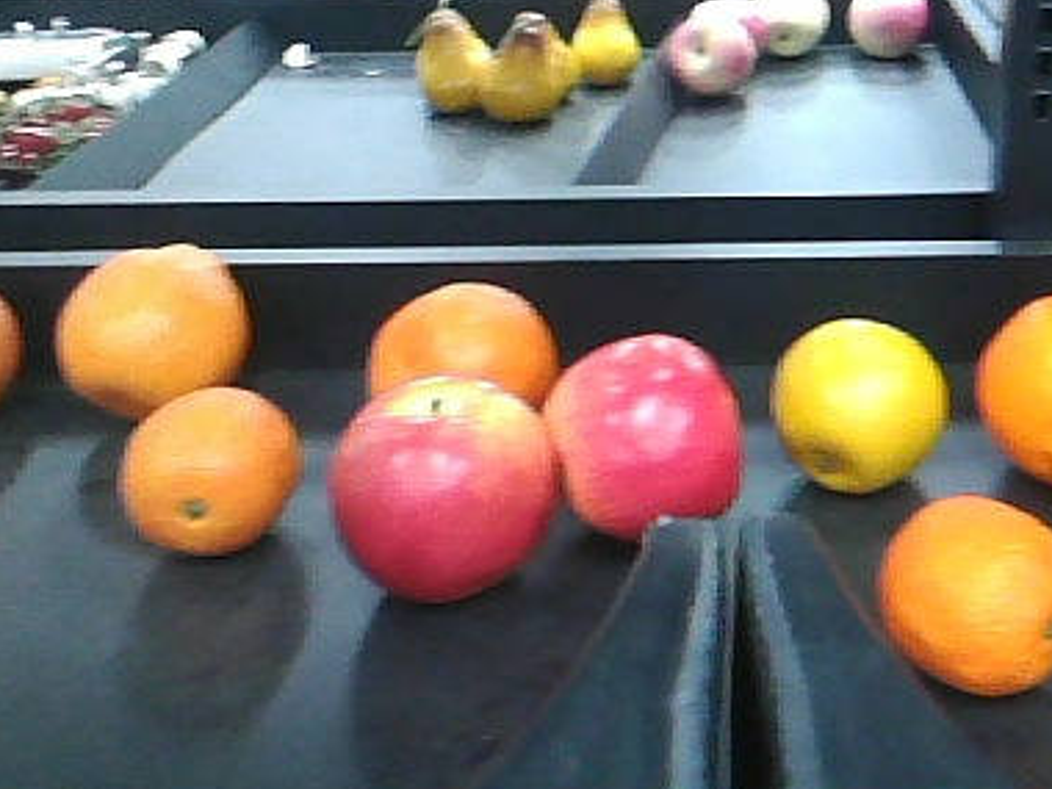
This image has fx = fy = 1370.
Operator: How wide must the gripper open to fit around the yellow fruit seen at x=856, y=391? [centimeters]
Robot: It measures about 8.2cm.
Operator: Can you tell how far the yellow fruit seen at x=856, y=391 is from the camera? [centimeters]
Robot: Close to 64.3cm.
